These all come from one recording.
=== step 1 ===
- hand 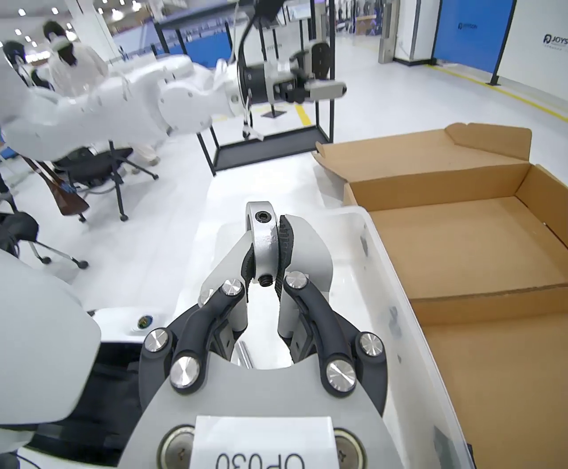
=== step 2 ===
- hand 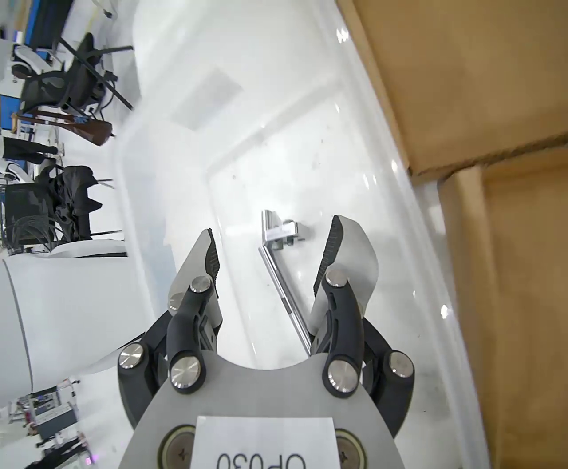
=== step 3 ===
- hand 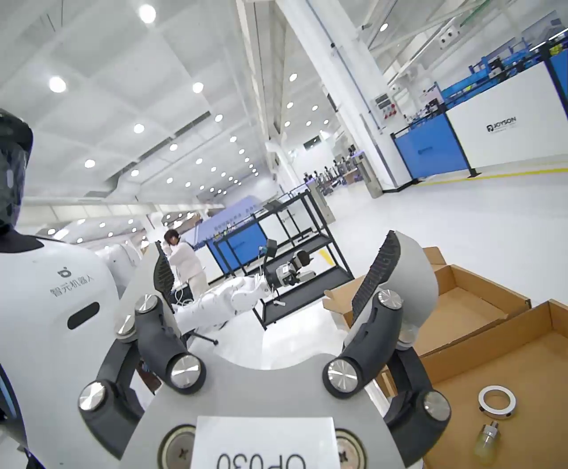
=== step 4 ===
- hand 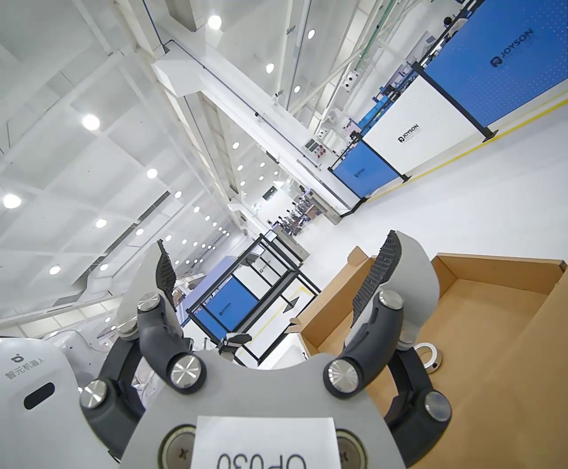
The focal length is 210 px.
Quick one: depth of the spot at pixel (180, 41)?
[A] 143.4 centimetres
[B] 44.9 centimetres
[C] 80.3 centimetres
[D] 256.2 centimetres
[D]
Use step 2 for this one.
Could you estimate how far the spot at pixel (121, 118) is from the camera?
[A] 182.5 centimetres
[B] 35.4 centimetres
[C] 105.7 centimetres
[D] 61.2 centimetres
[A]
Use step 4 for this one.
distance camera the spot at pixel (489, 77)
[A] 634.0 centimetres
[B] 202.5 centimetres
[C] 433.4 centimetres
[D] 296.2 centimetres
[B]
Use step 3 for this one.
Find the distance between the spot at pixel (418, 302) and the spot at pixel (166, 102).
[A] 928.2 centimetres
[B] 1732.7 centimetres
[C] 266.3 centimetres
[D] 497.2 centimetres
[D]
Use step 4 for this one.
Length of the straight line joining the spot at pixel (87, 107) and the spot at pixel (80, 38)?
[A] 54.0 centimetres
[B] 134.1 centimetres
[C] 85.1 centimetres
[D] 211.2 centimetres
[C]
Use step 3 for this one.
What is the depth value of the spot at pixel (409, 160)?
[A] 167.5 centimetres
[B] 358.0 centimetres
[B]
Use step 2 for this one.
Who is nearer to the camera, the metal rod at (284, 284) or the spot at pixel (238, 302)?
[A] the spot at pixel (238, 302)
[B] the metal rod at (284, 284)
[B]
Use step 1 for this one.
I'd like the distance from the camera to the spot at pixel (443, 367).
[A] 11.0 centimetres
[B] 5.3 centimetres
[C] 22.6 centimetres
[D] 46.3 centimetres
[C]
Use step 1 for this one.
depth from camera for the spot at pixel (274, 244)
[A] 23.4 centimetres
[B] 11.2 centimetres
[B]
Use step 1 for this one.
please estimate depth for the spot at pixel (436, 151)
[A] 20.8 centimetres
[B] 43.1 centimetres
[B]
